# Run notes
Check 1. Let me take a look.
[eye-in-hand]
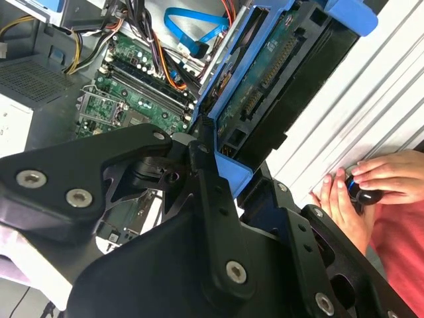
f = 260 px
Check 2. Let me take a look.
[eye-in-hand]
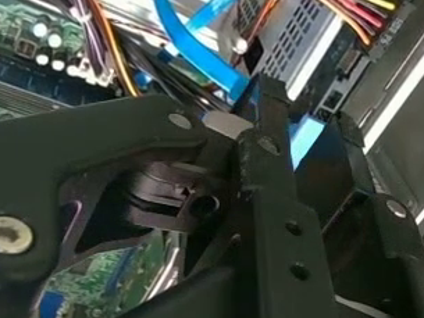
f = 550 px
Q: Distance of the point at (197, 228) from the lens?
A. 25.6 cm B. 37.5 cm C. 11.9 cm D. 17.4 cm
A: C
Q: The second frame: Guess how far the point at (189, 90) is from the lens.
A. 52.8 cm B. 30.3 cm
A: B
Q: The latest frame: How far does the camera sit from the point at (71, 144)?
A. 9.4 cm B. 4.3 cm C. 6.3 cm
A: A
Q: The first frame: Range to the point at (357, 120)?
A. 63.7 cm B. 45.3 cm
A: B
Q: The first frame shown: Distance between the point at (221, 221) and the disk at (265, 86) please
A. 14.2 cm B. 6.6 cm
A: B
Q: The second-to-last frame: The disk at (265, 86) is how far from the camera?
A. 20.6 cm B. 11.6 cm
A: B
